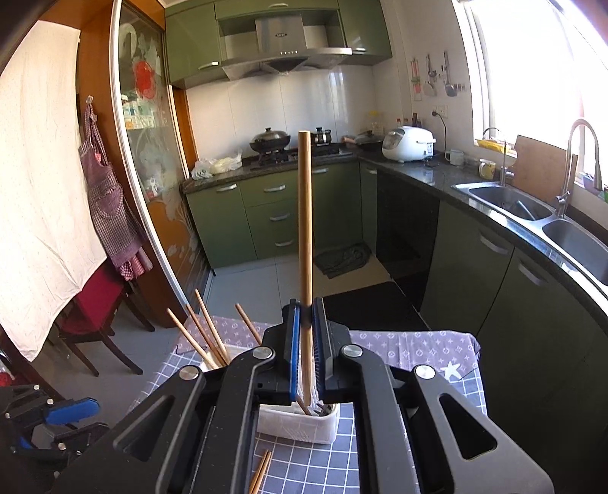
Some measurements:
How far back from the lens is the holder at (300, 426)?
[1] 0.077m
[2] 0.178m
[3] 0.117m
2
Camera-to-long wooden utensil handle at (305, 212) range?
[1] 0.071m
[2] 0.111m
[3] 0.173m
2
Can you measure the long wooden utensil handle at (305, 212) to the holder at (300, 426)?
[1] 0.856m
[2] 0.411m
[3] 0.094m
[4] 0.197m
4
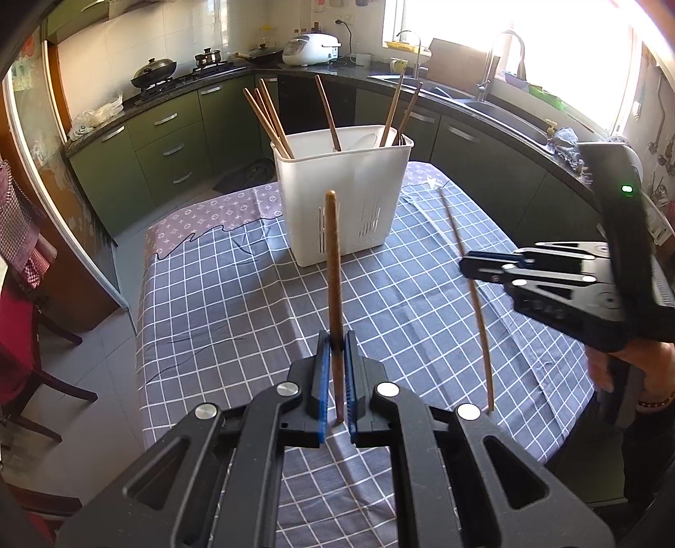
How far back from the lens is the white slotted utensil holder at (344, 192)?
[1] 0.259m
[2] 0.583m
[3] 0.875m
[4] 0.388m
1
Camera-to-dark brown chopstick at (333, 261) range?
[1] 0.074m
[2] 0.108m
2
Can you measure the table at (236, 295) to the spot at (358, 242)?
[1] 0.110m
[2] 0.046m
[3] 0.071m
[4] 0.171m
4
